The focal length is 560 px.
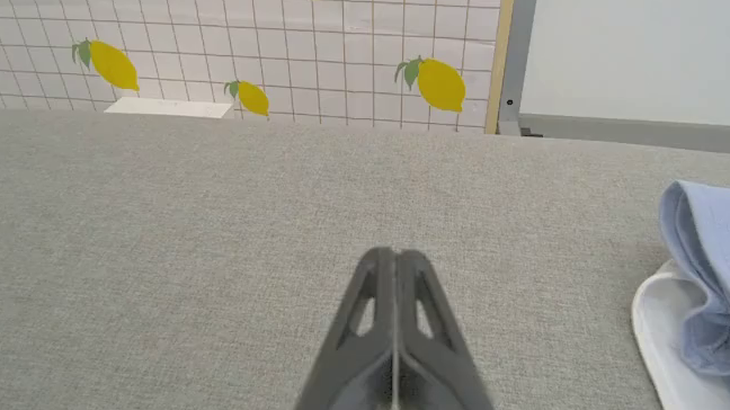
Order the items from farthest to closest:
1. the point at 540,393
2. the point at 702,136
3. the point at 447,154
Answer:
1. the point at 702,136
2. the point at 447,154
3. the point at 540,393

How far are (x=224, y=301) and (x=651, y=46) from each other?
101.6 centimetres

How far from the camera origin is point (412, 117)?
0.987m

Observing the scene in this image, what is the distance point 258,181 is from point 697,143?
105.8 cm

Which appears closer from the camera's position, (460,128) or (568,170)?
(568,170)

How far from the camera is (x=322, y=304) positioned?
284mm

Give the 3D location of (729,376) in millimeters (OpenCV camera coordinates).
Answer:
(167, 79, 247)

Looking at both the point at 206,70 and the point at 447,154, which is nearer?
the point at 447,154

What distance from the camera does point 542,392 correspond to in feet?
0.791

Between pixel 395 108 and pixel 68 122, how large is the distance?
60.2 cm

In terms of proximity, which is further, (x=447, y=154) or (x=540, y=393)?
(x=447, y=154)

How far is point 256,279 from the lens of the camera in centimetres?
29.9

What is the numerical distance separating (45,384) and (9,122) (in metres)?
0.328

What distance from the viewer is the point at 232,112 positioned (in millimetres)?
1038

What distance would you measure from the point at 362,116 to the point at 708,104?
68.0 centimetres

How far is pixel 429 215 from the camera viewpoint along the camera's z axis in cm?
35.2

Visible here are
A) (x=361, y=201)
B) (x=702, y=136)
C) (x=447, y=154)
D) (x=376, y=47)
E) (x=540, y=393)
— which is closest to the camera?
(x=540, y=393)

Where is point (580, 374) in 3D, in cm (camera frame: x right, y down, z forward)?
(9.8, 7.7, 24.9)

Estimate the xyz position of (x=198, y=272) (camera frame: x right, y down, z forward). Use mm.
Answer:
(-90, 37, 305)

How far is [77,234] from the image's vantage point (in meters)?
0.330

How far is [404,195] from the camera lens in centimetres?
37.0

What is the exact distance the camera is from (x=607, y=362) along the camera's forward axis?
25.5 cm

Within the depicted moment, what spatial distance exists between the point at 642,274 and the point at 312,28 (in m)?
0.741
